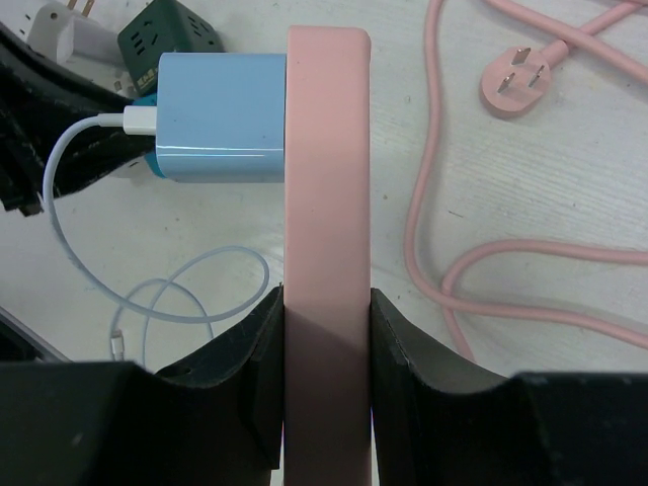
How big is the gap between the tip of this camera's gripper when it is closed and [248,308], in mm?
184

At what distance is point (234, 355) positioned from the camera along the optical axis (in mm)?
85

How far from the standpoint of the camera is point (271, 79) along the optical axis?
0.126m

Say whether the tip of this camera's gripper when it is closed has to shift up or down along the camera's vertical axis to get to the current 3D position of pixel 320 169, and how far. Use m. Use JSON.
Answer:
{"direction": "up", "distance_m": 0.042}

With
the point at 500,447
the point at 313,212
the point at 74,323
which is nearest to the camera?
the point at 500,447

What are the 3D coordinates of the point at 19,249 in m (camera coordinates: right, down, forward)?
(-0.343, 0.000, 0.432)

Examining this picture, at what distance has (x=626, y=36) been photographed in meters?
0.217

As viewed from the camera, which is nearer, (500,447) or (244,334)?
(500,447)

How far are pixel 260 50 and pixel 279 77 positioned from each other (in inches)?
8.22

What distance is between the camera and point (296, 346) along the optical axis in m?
0.119

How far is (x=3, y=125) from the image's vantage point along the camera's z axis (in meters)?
0.195

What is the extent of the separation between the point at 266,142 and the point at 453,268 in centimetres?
17.0

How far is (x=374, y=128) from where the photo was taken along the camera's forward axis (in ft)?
0.898

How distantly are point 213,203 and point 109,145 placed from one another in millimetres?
94

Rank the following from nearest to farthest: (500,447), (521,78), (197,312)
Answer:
(500,447) → (521,78) → (197,312)

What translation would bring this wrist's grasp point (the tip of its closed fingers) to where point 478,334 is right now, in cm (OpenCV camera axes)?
(9.4, 3.6, 10.3)

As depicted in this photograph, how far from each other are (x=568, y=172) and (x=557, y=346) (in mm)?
103

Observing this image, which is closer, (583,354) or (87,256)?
(583,354)

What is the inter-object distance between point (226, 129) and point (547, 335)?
216mm

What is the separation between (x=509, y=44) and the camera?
239 mm

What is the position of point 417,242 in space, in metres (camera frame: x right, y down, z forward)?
(0.057, -0.005, 0.265)

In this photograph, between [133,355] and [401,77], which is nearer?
[401,77]

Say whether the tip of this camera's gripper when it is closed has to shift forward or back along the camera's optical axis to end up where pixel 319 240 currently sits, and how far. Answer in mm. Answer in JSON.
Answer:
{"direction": "back", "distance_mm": 28}

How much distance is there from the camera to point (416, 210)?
263mm

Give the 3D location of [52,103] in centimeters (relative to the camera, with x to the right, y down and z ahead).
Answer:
(-14.6, -7.6, 20.5)

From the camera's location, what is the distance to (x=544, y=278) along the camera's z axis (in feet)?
0.776

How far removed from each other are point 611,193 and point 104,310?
421mm
